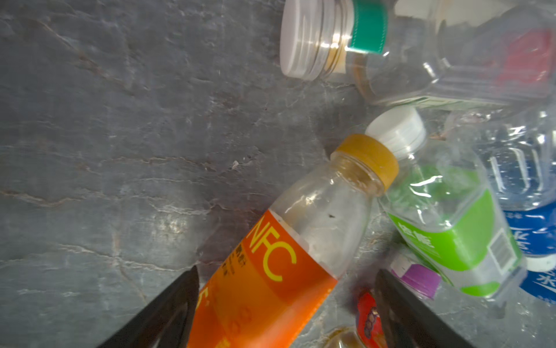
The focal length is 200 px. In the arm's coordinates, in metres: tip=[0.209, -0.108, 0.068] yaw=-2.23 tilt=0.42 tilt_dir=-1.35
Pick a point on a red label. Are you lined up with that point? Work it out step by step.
Red label: pixel (265, 293)
Where the gripper would land: (278, 281)
Offset right in the image ~ -0.006 m
Offset up in the image ~ -0.005 m
Image right, in the arm's axes = (cos(yaw), sin(yaw)) = (cos(-2.23), sin(-2.23)) = (-0.612, -0.790)
Image up, in the arm's axes = (-sin(yaw), cos(yaw)) = (0.790, -0.612)
Move = offset right * image right + offset up * image up = -0.006 * (-0.612, -0.790) + (-0.005) * (0.790, -0.612) = (0.000, 0.008) m
Target = tip + move = (0.209, -0.108) + (0.000, 0.008) = (0.209, -0.100) m
Distance to move = sqrt(0.000**2 + 0.008**2) = 0.008 m
Lined up (within 0.02 m)? 0.008 < 0.02, so yes
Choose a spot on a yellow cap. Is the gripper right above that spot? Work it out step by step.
Yellow cap: pixel (360, 145)
Where the gripper would land: (278, 281)
Offset right in the image ~ 0.057 m
Offset up in the image ~ 0.062 m
Image right, in the arm's axes = (cos(yaw), sin(yaw)) = (cos(-2.23), sin(-2.23)) = (-0.612, -0.790)
Image up, in the arm's axes = (-sin(yaw), cos(yaw)) = (0.790, -0.612)
Move = offset right * image right + offset up * image up = 0.057 * (-0.612, -0.790) + 0.062 * (0.790, -0.612) = (0.014, -0.083) m
Target = tip + move = (0.209, -0.108) + (0.014, -0.083) = (0.223, -0.191) m
Distance to move = sqrt(0.014**2 + (-0.083)**2) = 0.084 m
Lined up (within 0.02 m)? 0.084 >= 0.02, so no
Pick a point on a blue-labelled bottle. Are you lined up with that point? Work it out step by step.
Blue-labelled bottle: pixel (510, 137)
Where the gripper would land: (278, 281)
Offset right in the image ~ 0.171 m
Offset up in the image ~ 0.067 m
Image right, in the arm's axes = (cos(yaw), sin(yaw)) = (cos(-2.23), sin(-2.23)) = (-0.612, -0.790)
Image up, in the arm's axes = (-sin(yaw), cos(yaw)) = (0.790, -0.612)
Move = offset right * image right + offset up * image up = 0.171 * (-0.612, -0.790) + 0.067 * (0.790, -0.612) = (-0.052, -0.176) m
Target = tip + move = (0.209, -0.108) + (-0.052, -0.176) = (0.157, -0.284) m
Distance to move = sqrt((-0.052)**2 + (-0.176)**2) = 0.184 m
Lined up (within 0.02 m)? 0.184 >= 0.02, so no
